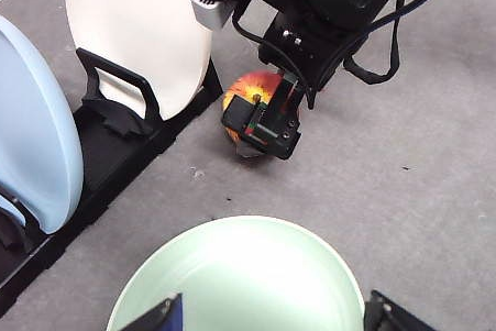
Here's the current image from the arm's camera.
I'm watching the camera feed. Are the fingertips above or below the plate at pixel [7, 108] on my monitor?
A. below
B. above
A

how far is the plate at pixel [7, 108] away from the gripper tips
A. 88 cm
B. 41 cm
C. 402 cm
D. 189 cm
B

